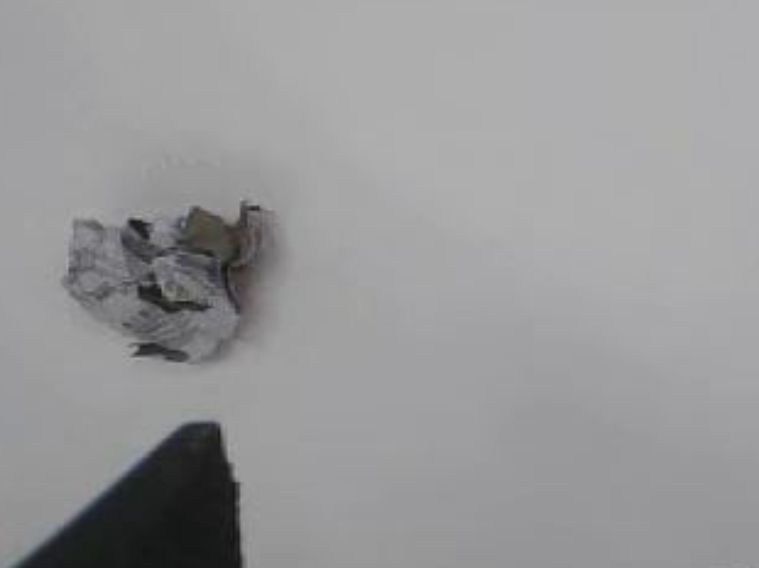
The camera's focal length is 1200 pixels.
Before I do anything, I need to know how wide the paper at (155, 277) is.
0.045 meters.
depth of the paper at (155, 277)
0.311 meters.
